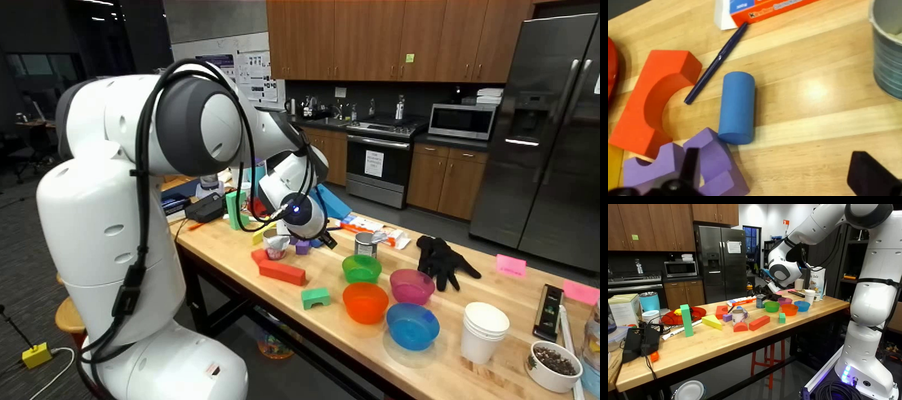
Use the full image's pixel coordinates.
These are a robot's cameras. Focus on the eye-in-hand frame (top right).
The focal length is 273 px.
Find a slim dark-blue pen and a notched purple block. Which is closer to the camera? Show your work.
Slim dark-blue pen: at (717, 63), depth ≈ 37.4 cm
Notched purple block: at (656, 169), depth ≈ 31.5 cm
Compare the depths: 31.5 < 37.4
Answer: notched purple block
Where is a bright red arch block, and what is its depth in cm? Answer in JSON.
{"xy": [642, 102], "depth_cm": 37.4}
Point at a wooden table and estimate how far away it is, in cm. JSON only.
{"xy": [803, 150], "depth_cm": 28.1}
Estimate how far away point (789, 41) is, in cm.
34.2
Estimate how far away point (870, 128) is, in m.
0.259
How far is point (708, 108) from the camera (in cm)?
36.1
